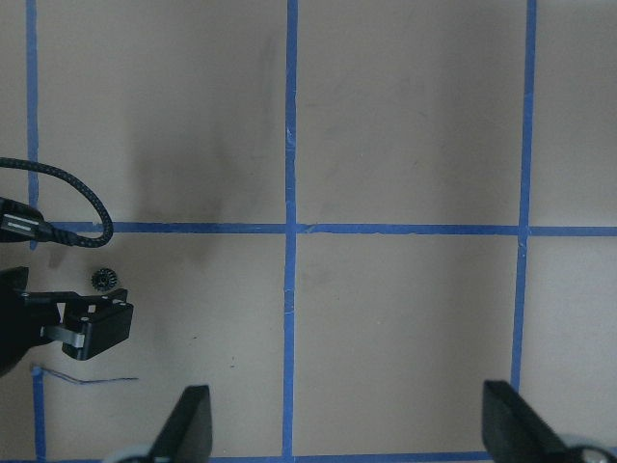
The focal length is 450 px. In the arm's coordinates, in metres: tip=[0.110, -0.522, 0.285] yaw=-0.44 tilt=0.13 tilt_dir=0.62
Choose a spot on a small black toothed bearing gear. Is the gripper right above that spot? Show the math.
Small black toothed bearing gear: at (103, 279)
Spot straight below the gripper: (306, 289)
Gap right in the picture ≈ -0.197 m
Gap up in the picture ≈ 0.017 m
Picture right, in the arm's axes = (cos(yaw), sin(yaw)) = (cos(-0.44), sin(-0.44)) = (0.905, -0.426)
Picture up, in the arm's axes = (-sin(yaw), cos(yaw)) = (0.426, 0.905)
Move = gap right × picture right + gap up × picture up = -0.197 × (0.905, -0.426) + 0.017 × (0.426, 0.905) = (-0.171, 0.099) m
Target = tip + move = (0.110, -0.522) + (-0.171, 0.099) = (-0.061, -0.423) m
Distance to move = √((-0.171)² + 0.099²) = 0.198 m
Lined up (within 0.02 m)? 0.198 ≥ 0.02, so no
